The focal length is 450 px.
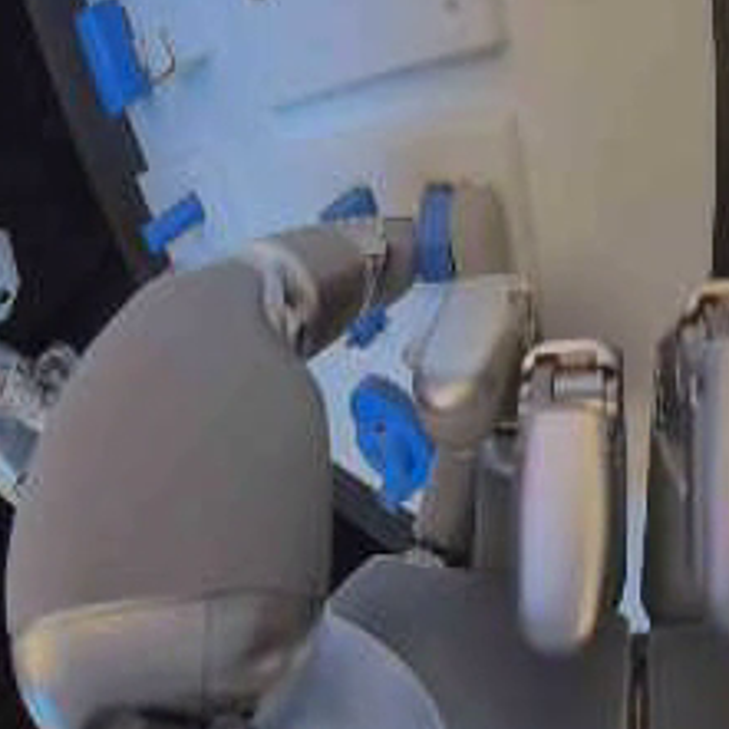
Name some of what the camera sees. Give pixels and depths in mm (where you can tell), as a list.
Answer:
- blue round disc (387, 440): 235 mm
- small blue peg (437, 225)

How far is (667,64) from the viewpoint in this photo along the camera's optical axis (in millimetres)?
74

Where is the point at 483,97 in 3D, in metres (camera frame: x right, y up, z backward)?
(0.033, 0.059, -0.111)

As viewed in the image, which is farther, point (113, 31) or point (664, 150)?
point (113, 31)

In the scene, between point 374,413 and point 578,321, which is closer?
point 578,321

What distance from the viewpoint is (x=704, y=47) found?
67 mm

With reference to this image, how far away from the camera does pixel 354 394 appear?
24.7cm

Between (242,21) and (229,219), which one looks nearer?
(242,21)

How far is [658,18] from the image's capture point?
7.1cm

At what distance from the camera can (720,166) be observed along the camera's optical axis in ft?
0.253

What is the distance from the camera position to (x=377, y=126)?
0.140 meters

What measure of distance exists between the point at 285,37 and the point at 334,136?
35 mm

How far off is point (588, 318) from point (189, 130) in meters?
0.234

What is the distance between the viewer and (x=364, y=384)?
0.240 metres

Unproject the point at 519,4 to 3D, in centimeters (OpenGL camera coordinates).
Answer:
(3.8, 7.0, -9.0)

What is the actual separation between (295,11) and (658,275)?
13.4cm

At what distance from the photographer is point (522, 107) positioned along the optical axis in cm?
10.5

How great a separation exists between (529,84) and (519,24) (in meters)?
0.013
